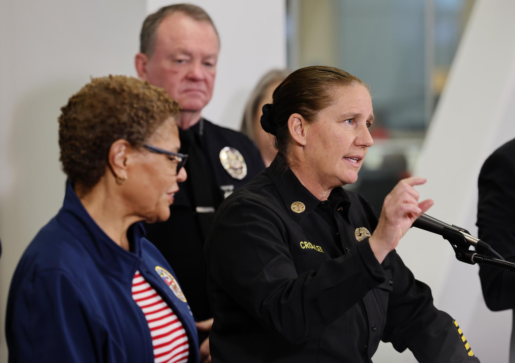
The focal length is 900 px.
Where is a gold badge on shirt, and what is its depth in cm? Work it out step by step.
Location: (171, 282)
Edge pixels: (157, 266), (185, 301)
Size in pixels = √((185 - 157)² + (301 - 266)²) = 45 px
Real size ≈ 8.8 cm
Distance from the camera = focal length × real size / size in pixels = 900 × 8.8 / 45 = 176.0 cm
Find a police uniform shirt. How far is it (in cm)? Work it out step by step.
Location: (199, 205)
Edge pixels: (201, 339), (218, 126)
Size in pixels = √((218 - 201)² + (339 - 126)²) = 214 px
Real size ≈ 49.7 cm
Distance from the camera = focal length × real size / size in pixels = 900 × 49.7 / 214 = 209.0 cm
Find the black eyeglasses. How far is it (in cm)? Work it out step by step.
Location: (174, 155)
Edge pixels: (143, 145), (185, 162)
Size in pixels = √((185 - 143)² + (162 - 145)²) = 45 px
Real size ≈ 8.5 cm
Distance from the camera = focal length × real size / size in pixels = 900 × 8.5 / 45 = 170.0 cm
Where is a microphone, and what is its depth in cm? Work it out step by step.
Location: (441, 227)
Edge pixels: (416, 218), (488, 245)
Size in pixels = √((488 - 416)² + (245 - 218)²) = 77 px
Real size ≈ 12.9 cm
Distance from the camera = focal length × real size / size in pixels = 900 × 12.9 / 77 = 150.8 cm
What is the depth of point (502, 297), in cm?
180.9
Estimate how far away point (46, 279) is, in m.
1.483
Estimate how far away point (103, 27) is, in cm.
249.1
